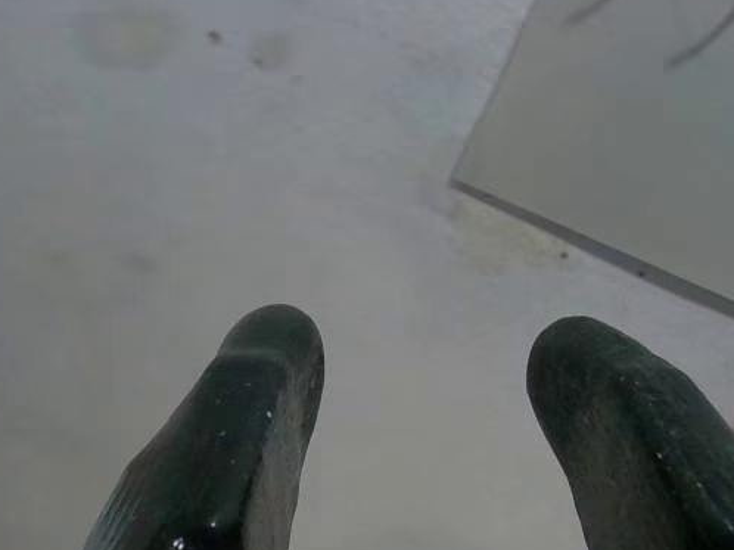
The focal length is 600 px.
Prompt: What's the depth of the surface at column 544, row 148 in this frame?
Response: 0.381 m

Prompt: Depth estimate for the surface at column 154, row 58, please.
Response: 0.412 m

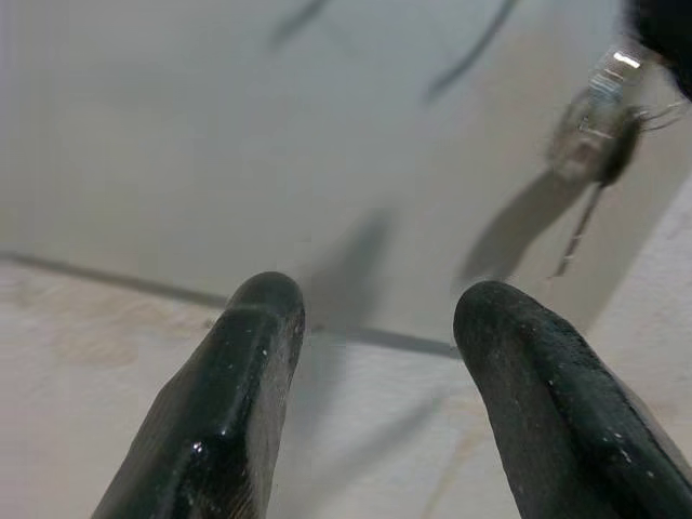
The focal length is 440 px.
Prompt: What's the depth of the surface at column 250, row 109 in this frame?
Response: 0.178 m

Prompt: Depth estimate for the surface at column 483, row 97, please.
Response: 0.190 m

